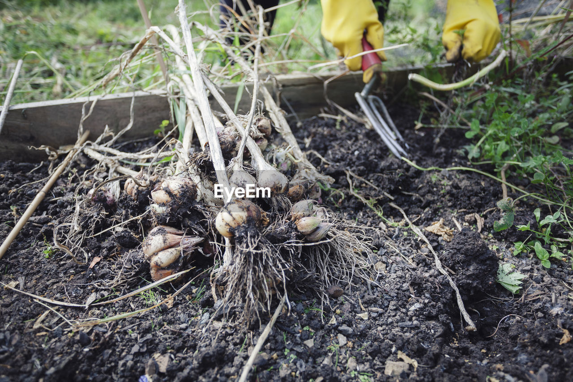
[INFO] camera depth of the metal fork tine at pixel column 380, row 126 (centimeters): 67.4
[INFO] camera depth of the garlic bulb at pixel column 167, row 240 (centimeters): 43.9
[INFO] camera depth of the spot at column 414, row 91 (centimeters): 79.2
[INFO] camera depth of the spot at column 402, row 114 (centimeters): 77.0
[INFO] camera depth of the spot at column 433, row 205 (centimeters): 57.0
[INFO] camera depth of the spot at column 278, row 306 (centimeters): 42.2
